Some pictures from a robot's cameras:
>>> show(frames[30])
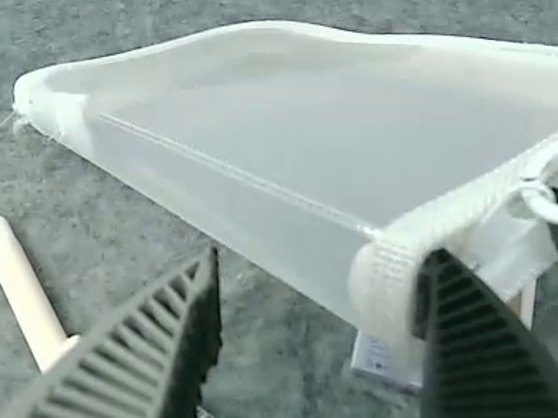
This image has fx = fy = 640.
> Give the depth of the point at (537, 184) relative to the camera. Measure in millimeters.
125 mm.
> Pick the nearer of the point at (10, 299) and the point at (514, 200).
The point at (514, 200) is closer.
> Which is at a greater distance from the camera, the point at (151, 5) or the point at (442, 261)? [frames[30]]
The more distant is the point at (151, 5).
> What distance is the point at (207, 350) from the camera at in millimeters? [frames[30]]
Estimated at 115 mm.
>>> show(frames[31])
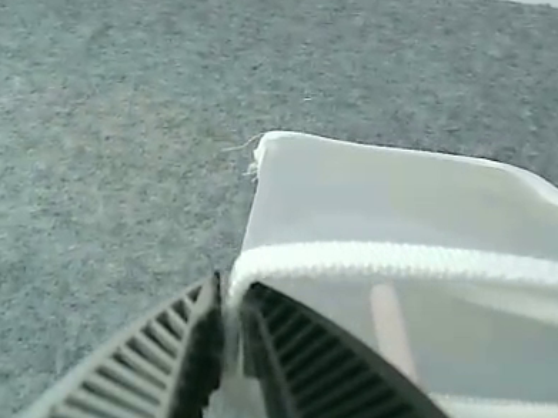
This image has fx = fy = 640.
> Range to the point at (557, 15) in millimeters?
416 mm or so.
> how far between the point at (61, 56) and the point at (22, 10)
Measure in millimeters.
About 60 mm, straight-line.
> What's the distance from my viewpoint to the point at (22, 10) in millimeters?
It's about 415 mm away.
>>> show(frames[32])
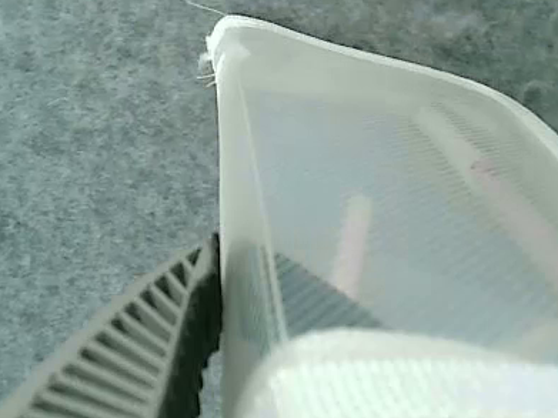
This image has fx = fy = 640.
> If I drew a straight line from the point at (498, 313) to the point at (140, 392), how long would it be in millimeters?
Around 180 mm, point to point.
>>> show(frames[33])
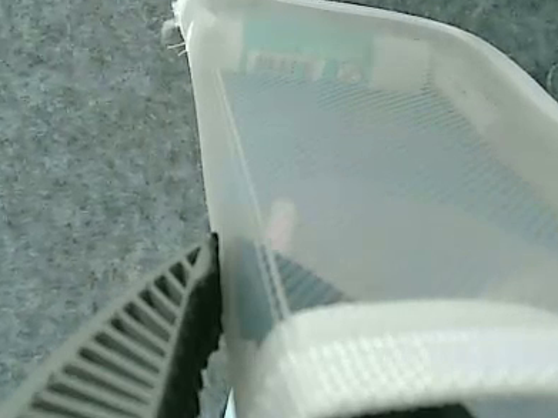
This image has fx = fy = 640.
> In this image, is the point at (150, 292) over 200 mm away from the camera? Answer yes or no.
no
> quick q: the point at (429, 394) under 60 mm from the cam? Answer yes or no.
no
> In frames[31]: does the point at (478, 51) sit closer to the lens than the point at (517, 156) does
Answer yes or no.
no
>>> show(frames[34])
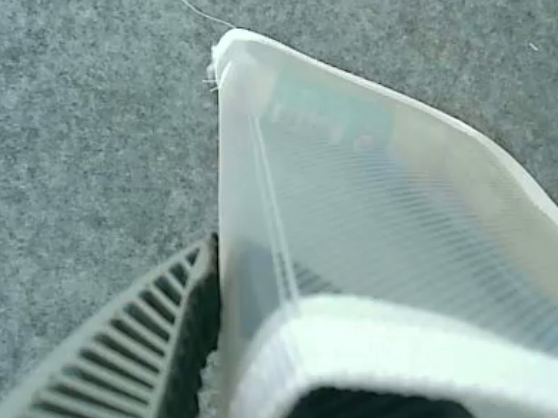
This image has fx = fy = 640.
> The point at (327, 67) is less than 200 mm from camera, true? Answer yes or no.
no
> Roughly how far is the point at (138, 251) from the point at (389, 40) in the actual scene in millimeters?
Around 146 mm.
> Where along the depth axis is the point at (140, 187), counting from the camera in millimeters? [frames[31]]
It's about 315 mm away.
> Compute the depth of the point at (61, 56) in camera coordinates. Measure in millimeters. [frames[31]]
It's 384 mm away.
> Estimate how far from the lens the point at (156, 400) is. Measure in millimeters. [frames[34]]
Around 92 mm.
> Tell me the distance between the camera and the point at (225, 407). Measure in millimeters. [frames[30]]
The depth is 222 mm.
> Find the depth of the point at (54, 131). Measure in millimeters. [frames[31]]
The point at (54, 131) sits about 341 mm away.
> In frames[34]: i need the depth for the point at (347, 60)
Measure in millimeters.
Estimated at 288 mm.
